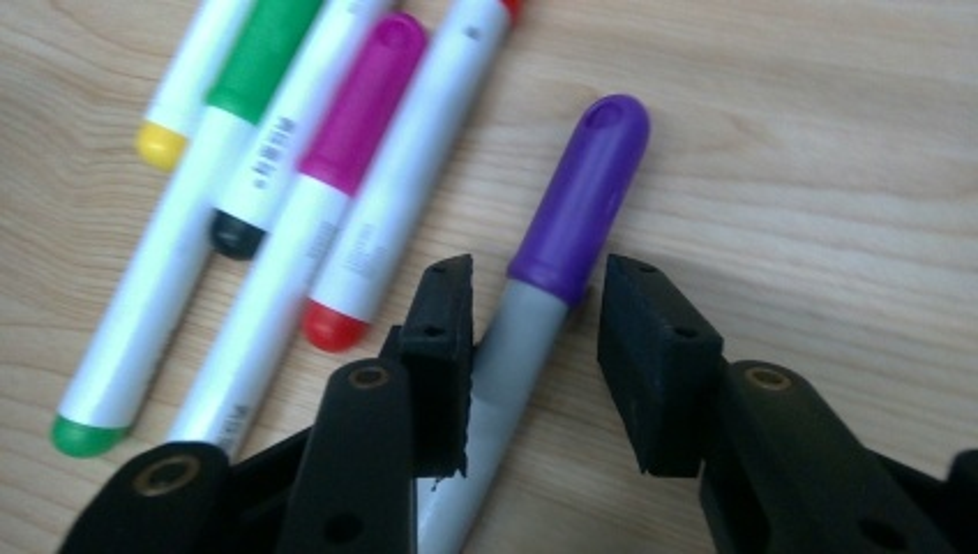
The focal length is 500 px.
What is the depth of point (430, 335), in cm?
7.4
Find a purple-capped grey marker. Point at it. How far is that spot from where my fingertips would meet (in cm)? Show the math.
Where the fingertips would meet: pixel (527, 315), depth ≈ 11.2 cm
Purple-capped grey marker: pixel (566, 236), depth ≈ 10.5 cm
Forward = object depth − fingertip depth = 10.5 − 11.2 = -0.7 cm
Right of the fingertips ≈ 0.7 cm
Down from the fingertips ≈ -1.7 cm
Distance = √(forward² + right² + down²) = √((-0.7)² + 0.7² + (-1.7)²) = 2.0 cm
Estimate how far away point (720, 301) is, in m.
0.111
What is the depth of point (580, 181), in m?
0.106
